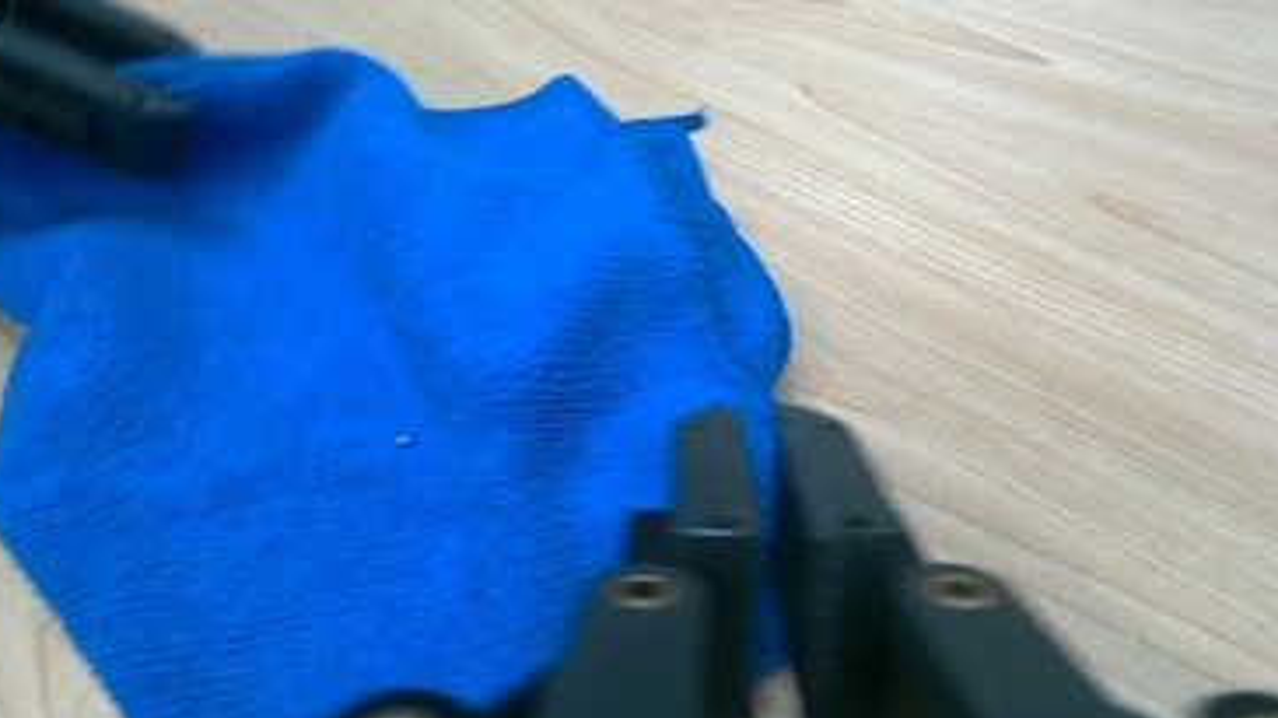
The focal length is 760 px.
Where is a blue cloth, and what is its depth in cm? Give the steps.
Location: (386, 327)
Endpoints: (1, 529), (691, 150)
Apparent size = sqrt((691 - 1)**2 + (529 - 150)**2) = 787 px
Physical size ~ 17.1 cm
Distance from the camera = focal length * physical size / apparent size = 760 * 17.1 / 787 = 16.5 cm
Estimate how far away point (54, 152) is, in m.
0.182
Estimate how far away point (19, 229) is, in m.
0.184
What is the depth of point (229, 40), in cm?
27.5
